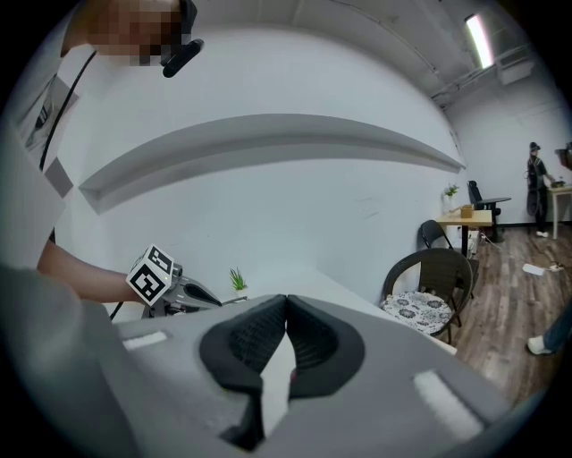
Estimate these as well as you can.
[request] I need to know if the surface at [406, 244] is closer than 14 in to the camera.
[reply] no
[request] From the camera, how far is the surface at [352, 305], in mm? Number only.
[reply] 332
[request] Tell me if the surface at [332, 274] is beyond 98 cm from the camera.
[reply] no
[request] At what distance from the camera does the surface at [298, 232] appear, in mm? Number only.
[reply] 664
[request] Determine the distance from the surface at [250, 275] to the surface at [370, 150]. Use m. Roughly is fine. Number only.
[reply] 1.10
